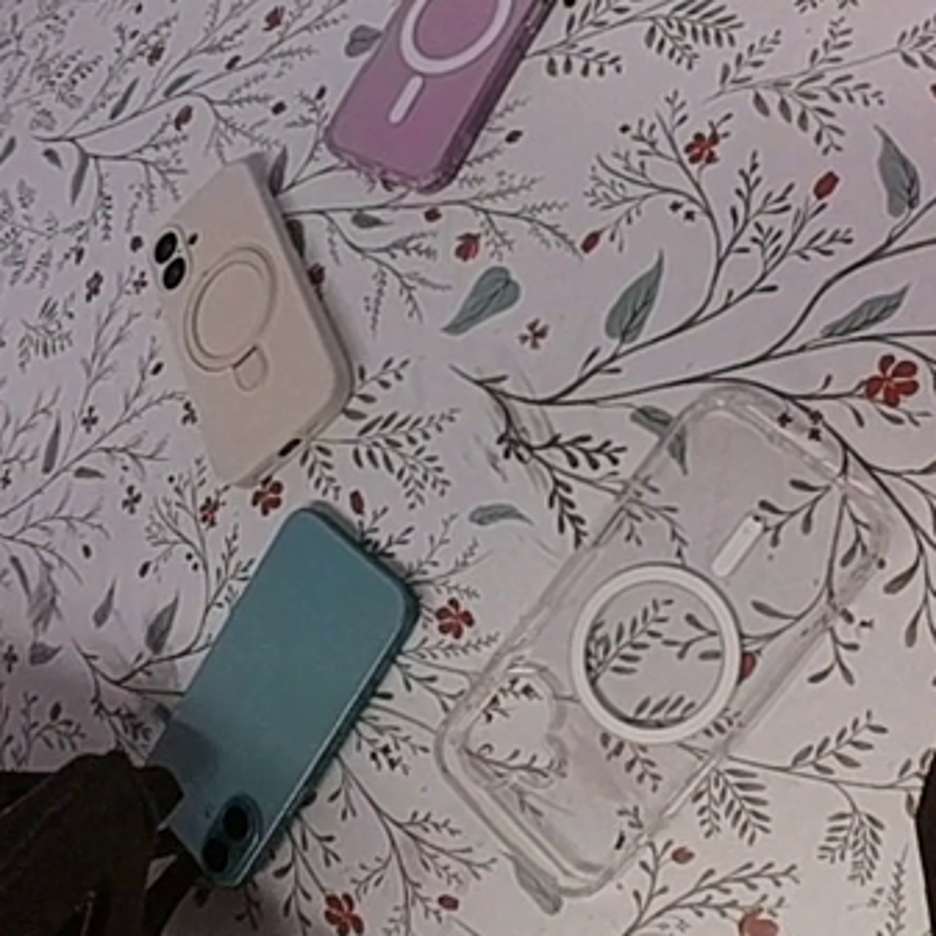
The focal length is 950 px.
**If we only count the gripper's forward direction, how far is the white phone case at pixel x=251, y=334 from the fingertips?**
Approx. 28.7 centimeters.

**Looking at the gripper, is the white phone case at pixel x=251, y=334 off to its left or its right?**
Left.

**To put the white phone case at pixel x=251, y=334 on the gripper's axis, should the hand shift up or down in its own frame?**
Down.

